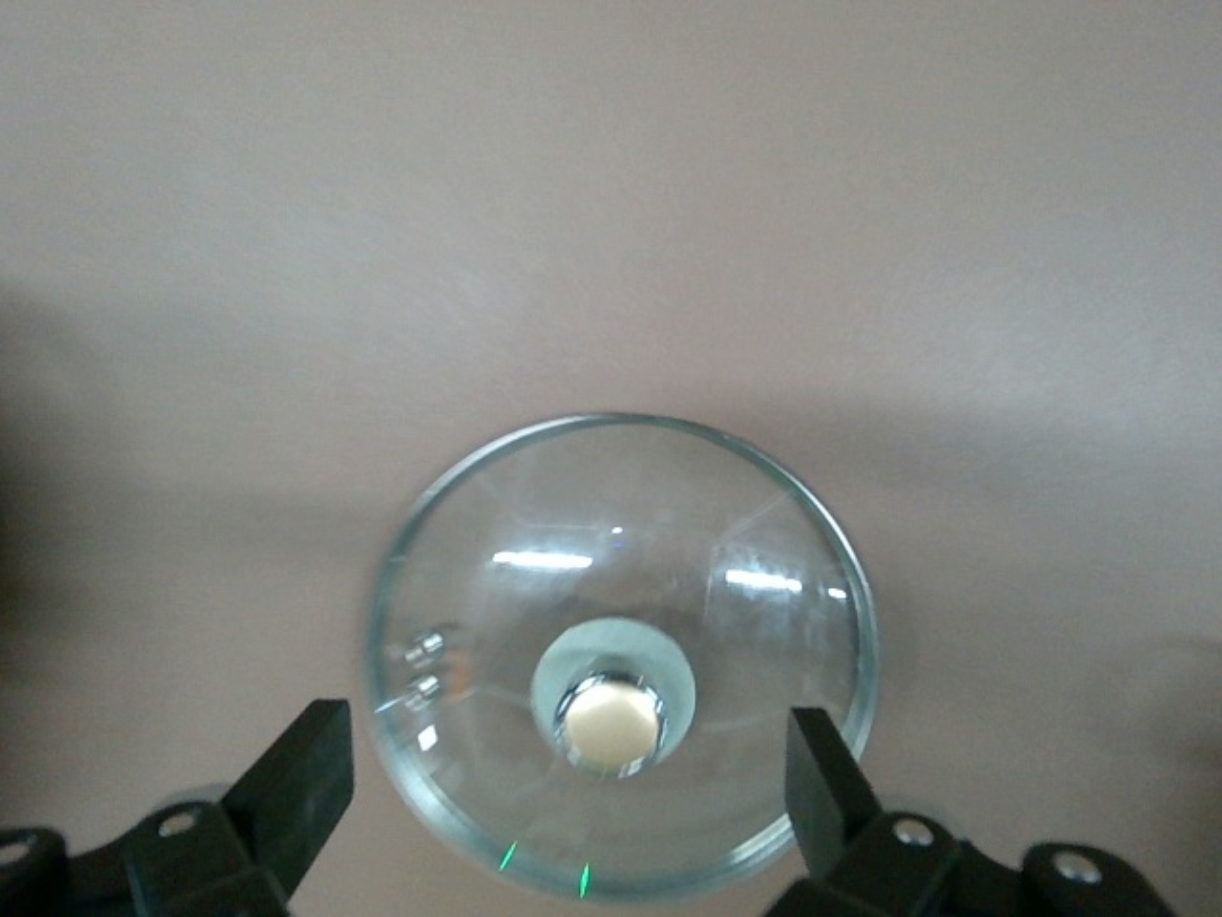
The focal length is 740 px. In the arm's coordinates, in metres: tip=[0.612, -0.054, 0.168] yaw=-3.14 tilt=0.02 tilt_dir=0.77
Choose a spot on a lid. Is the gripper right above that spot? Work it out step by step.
Lid: at (631, 556)
Spot straight below the gripper: (601, 560)
Gap right in the image ≈ 0.014 m
Gap up in the image ≈ 0.001 m
Image right, in the arm's axes = (cos(yaw), sin(yaw)) = (cos(-3.14), sin(-3.14)) = (-1.000, -0.002)
Image up, in the arm's axes = (-sin(yaw), cos(yaw)) = (0.002, -1.000)
Move = gap right × image right + gap up × image up = 0.014 × (-1.000, -0.002) + 0.001 × (0.002, -1.000) = (-0.014, -0.001) m
Goal = tip + move = (0.612, -0.054) + (-0.014, -0.001) = (0.598, -0.055) m
Length of the move = √((-0.014)² + (-0.001)²) = 0.014 m
Lined up (within 0.02 m)? 0.014 < 0.02, so yes
